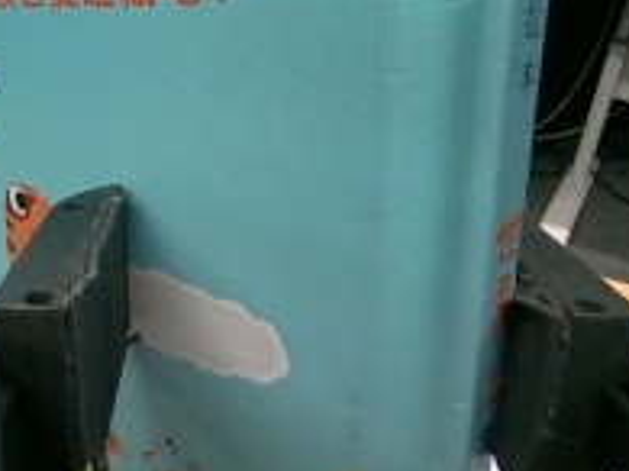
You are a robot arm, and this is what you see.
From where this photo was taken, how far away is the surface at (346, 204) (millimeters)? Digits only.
73
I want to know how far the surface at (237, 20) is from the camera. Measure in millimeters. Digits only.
74
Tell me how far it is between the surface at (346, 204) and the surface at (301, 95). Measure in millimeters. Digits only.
12
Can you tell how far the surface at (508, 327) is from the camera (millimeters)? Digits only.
81
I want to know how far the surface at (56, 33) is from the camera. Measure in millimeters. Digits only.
90
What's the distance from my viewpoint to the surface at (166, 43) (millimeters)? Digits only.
80
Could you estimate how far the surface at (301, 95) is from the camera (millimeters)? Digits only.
72
